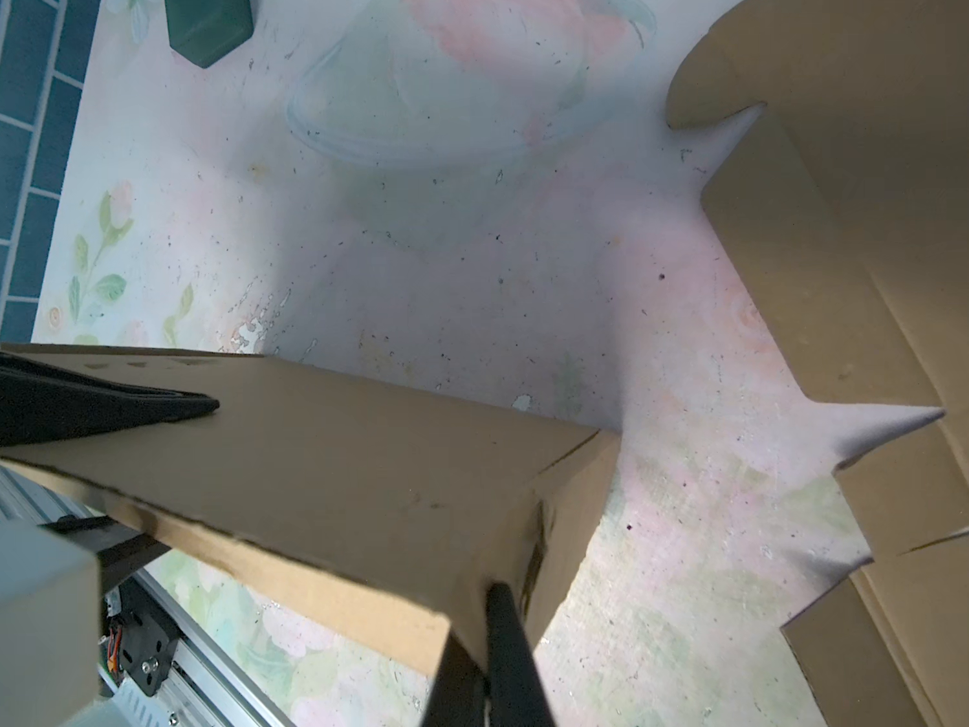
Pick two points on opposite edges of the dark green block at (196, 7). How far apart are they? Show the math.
Actual size: about 7.3 cm
Edge pixels: (165, 11), (250, 1)
Apparent size = sqrt((250 - 165)^2 + (11 - 1)^2) = 86 px
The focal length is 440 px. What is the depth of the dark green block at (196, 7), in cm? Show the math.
Depth = focal length * actual size / apparent size = 440 * 7.3 / 86 = 37.3 cm
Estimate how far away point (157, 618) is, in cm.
40.3
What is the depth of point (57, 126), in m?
0.508
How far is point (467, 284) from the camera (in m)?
0.292
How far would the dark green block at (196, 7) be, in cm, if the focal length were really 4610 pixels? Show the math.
Depth = focal length * actual size / apparent size = 4610 * 7.3 / 86 = 391.3 cm
